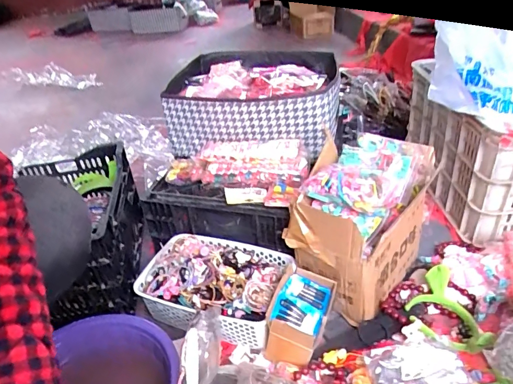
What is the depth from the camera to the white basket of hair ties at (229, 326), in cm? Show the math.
Edge pixels: (133, 286), (265, 322)
True span parallel to the image plane ≈ 28.3 cm
Apparent span = √((265 - 133)² + (322 - 286)²) = 137 px
Focal length ≈ 400 px
Depth = focal length × true span / apparent span = 400 × 28.3 / 137 = 82.6 cm
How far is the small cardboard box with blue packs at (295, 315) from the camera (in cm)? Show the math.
Edge pixels: (311, 271), (281, 362)
True span parallel to the image plane ≈ 17.4 cm
Apparent span = √((311 - 281)² + (362 - 271)²) = 96 px
Depth = focal length × true span / apparent span = 400 × 17.4 / 96 = 72.5 cm
